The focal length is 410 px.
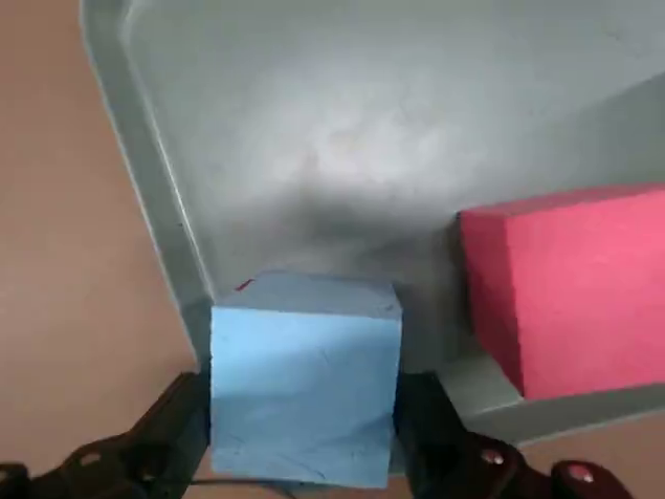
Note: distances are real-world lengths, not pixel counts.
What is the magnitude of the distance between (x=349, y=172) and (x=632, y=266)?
0.362 feet

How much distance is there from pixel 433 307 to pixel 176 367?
0.13 m

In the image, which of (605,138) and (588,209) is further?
(605,138)

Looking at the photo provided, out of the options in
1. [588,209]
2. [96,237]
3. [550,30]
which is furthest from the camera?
[96,237]

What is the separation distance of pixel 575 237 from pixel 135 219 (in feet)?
0.59

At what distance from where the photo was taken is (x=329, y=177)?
7.18 inches

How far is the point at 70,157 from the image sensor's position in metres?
0.19

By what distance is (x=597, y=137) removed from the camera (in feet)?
0.57

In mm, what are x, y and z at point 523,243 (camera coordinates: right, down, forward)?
(57, -2, 120)

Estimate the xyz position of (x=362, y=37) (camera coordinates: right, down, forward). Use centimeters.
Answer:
(1.3, -9.1, 17.5)

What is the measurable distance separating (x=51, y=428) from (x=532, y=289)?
0.23 meters

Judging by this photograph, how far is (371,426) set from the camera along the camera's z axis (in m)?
0.12

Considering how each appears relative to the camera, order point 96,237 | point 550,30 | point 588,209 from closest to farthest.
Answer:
point 588,209 → point 550,30 → point 96,237

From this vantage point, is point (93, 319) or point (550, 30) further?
point (93, 319)

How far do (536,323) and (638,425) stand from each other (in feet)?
0.40

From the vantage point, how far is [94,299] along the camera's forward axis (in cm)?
19.6

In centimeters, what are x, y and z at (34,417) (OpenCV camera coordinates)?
(-15.2, 8.6, 20.5)

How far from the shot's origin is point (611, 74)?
17.1 centimetres

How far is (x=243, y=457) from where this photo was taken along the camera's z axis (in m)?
0.12

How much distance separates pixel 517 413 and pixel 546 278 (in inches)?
3.94

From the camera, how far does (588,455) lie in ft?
0.63

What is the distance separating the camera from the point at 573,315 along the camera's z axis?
0.12 m
